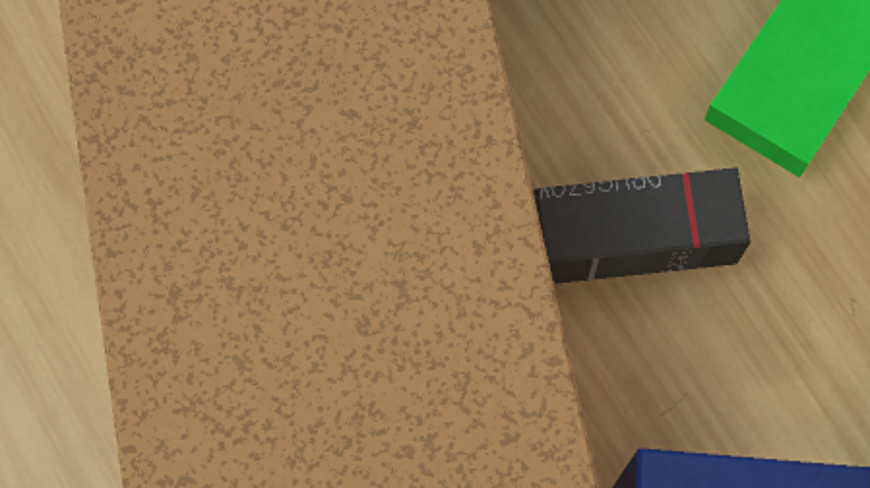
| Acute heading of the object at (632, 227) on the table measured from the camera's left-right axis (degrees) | 6 deg |
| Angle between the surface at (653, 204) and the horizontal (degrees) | 0 deg |
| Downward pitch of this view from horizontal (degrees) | 71 deg |
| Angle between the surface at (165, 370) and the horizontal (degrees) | 0 deg |
